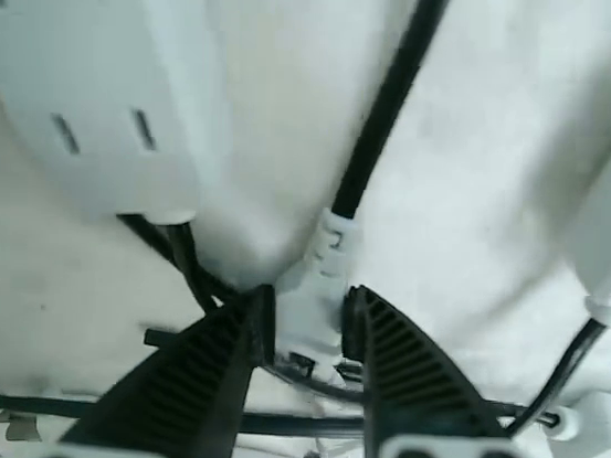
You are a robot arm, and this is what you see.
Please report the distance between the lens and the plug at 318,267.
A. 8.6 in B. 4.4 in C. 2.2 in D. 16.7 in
B. 4.4 in

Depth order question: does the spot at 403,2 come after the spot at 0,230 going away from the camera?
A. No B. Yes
A. No

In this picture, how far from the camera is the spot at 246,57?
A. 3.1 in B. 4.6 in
A. 3.1 in

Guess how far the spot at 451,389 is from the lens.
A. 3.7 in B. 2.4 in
A. 3.7 in

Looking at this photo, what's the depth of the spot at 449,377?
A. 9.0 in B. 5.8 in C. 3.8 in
C. 3.8 in

